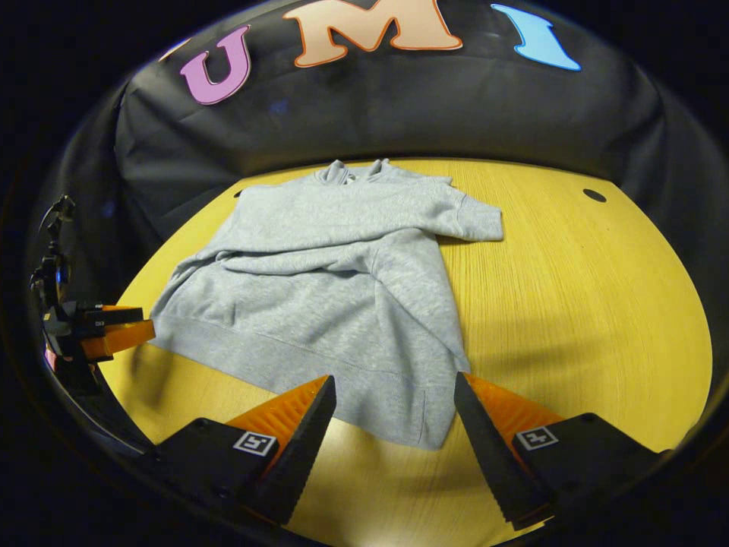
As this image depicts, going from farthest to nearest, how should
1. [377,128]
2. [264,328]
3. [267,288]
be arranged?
[377,128], [267,288], [264,328]

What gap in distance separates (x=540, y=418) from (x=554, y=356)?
0.11 metres

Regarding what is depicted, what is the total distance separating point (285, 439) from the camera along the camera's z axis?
0.07 m

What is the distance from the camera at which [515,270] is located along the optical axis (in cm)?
21.3

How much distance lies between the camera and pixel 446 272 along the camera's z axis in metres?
0.23

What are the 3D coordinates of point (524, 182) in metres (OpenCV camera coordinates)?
(0.281, -0.191, 0.342)

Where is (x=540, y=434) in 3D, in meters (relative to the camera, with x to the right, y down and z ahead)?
(0.062, 0.068, 0.052)

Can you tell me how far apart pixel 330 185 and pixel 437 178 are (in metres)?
0.18

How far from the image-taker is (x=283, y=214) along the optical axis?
1.122 ft

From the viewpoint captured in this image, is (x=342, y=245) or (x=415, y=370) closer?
(x=415, y=370)

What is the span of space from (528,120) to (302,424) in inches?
23.96

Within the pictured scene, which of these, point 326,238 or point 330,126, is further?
point 330,126

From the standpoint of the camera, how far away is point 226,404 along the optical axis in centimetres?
16.8

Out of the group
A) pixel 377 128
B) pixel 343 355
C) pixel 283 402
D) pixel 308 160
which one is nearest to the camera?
pixel 283 402

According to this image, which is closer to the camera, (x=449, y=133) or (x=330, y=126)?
(x=449, y=133)

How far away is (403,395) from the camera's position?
0.15 meters

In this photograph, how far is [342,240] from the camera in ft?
0.87

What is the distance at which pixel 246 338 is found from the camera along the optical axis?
0.710 feet

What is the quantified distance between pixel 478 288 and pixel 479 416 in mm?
149

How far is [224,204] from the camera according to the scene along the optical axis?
0.54m

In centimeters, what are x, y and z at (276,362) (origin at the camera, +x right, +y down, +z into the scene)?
(-7.9, 8.7, 19.1)

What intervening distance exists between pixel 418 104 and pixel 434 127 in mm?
69

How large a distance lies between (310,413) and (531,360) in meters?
0.16
